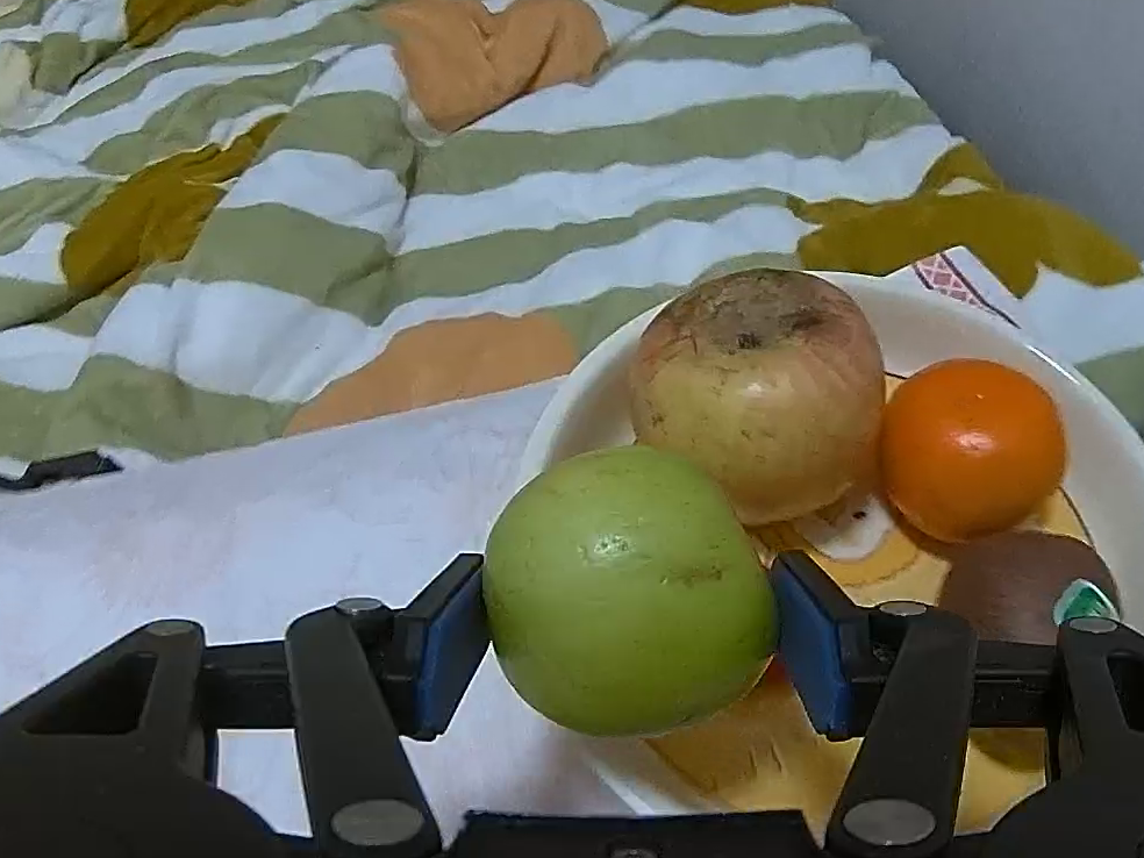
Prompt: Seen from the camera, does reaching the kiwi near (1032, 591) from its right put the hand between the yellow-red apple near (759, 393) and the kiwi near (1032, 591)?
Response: No

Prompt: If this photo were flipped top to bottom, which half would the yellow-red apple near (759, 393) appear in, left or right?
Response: Right

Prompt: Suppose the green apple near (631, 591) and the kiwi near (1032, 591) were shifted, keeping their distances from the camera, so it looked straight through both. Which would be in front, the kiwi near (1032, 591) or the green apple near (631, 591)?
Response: The green apple

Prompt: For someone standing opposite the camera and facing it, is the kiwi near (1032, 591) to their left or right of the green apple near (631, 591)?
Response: Left

